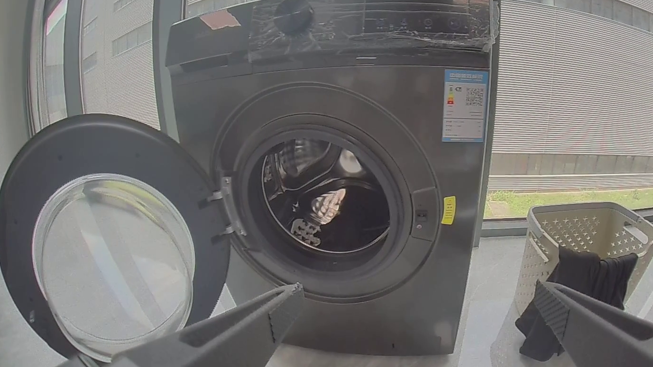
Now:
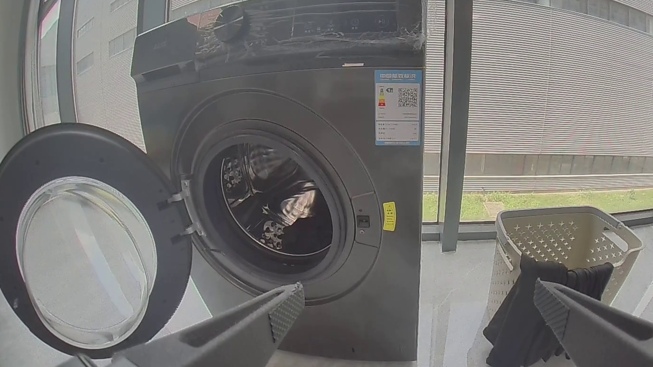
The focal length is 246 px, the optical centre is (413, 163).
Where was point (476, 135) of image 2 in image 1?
[499, 134]
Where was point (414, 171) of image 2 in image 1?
[475, 167]
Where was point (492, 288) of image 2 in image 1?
[522, 281]
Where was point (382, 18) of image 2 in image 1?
[454, 20]
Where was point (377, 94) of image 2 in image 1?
[446, 92]
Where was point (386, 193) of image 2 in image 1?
[447, 188]
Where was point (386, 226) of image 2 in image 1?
[444, 220]
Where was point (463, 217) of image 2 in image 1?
[485, 214]
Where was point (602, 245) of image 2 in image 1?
[623, 239]
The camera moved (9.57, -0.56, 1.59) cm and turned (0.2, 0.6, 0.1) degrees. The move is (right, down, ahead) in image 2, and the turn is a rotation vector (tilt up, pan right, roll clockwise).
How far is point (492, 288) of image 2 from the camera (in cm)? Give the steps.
Same point in image 1: (522, 281)
Lens distortion: too large to triangulate
Depth by eye ≈ 67.6 cm
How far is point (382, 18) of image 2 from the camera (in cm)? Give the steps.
Same point in image 1: (454, 20)
Lens distortion: too large to triangulate
Depth by eye ≈ 30.5 cm
